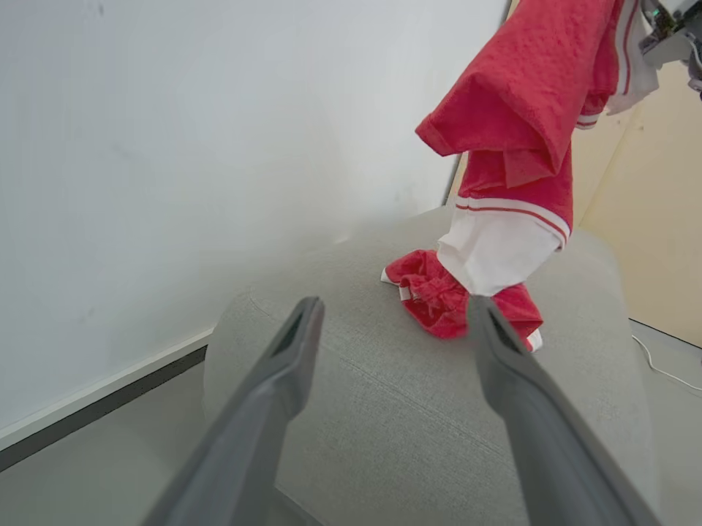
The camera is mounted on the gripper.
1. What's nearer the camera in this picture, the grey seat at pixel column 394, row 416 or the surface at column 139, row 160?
the grey seat at pixel column 394, row 416
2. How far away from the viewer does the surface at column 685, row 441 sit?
0.840 meters
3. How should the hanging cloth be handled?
Pinch a fold of it gently and move slowly so it doesn't snag or drop.
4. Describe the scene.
A red cloth with white trim hangs at the upper right, over a grey padded surface where more red and white fabric lies bunched up. Two grey gripper fingers reach in from the bottom. A plain white wall is on the left, and a pale floor with a thin white cable is on the right.
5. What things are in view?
Red and white cloth, a grey padded seat, two gripper fingers, a white wall, a beige panel, a grey floor and a thin white cable.
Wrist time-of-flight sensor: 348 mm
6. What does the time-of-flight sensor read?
348 mm
